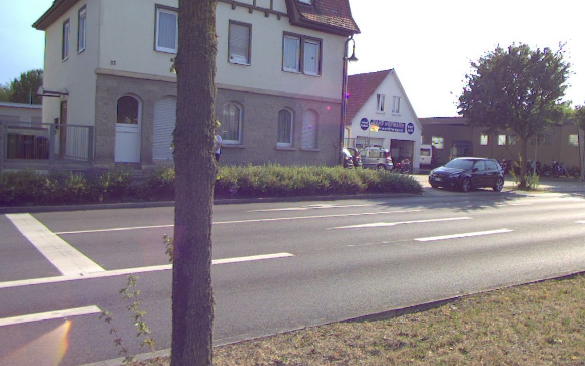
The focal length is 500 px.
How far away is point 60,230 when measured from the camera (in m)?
8.87

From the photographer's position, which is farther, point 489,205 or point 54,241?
point 489,205

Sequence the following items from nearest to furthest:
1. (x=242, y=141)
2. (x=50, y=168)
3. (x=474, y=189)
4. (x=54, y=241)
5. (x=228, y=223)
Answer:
(x=54, y=241), (x=228, y=223), (x=50, y=168), (x=242, y=141), (x=474, y=189)

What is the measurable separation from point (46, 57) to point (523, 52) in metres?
23.1

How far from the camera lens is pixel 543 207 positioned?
15.5 metres

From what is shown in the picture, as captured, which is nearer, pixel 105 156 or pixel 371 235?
pixel 371 235

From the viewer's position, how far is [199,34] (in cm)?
223

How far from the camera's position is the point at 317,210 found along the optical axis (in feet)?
43.1

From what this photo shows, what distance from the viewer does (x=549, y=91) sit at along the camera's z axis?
26.9 m

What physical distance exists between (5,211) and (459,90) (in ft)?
72.5

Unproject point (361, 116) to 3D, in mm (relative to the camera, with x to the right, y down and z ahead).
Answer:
(5201, -4870, 37712)

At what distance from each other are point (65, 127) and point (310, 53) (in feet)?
34.5

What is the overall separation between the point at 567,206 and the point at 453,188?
6166mm

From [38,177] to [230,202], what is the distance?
5.05 meters

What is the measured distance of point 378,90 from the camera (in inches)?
1524

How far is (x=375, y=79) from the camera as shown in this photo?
126ft

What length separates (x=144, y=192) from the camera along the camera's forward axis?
13856mm

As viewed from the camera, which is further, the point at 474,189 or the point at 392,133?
the point at 392,133

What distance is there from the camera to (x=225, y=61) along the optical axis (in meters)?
18.6

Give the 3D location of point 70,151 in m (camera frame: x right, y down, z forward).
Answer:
(-7.23, -0.97, 15.80)

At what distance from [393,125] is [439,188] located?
19.1 meters

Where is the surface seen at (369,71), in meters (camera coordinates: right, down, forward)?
(6.20, -8.70, 40.22)

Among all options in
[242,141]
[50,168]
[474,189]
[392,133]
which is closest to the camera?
[50,168]
